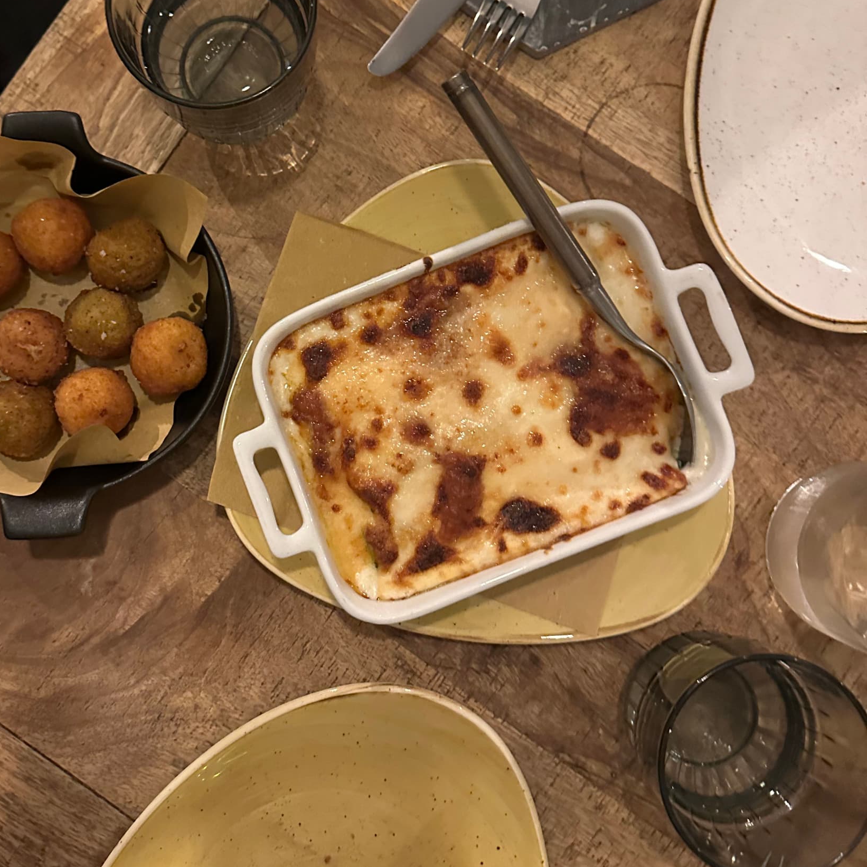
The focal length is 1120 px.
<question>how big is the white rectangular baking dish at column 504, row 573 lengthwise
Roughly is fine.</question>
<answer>238 mm</answer>
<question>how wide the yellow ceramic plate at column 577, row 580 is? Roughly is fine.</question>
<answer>241 mm</answer>
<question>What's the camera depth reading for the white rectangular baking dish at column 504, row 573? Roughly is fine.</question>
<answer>511 mm</answer>
